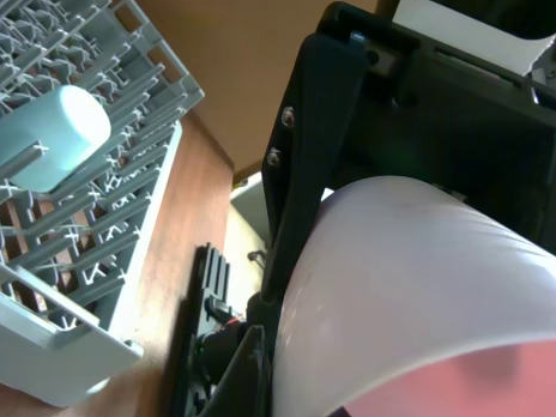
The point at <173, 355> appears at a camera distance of 45.8 centimeters.
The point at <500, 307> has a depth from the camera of 5.6 centimeters.
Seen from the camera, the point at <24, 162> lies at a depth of 30.2 centimeters.
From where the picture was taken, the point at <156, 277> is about 49.3 centimeters away.
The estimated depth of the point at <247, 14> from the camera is 71.1 centimeters.
